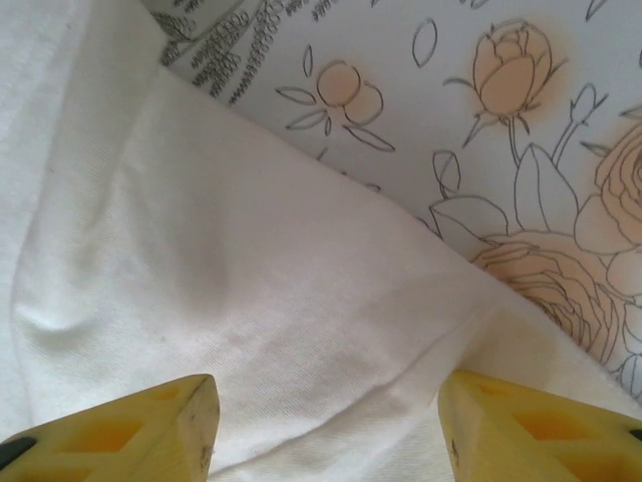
1. What is the true 3D distance from the point at column 292, row 172 to the point at column 208, row 383?
A) 2.1 inches
B) 3.7 inches
A) 2.1 inches
2. In this picture, how far from the camera is the point at column 110, row 193?
A) 2.5 inches
B) 4.5 inches
B) 4.5 inches
3. Give me the depth of the point at column 369, row 429.
A) 2.2 inches
B) 4.2 inches
B) 4.2 inches
